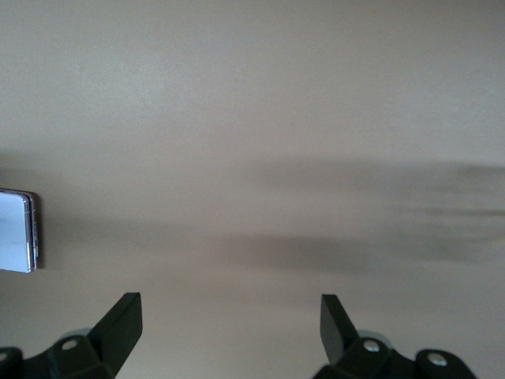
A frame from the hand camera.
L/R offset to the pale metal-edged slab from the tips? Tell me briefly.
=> Maybe 9.1 inches left.
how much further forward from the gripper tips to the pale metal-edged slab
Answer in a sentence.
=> I'd say 5.8 inches.
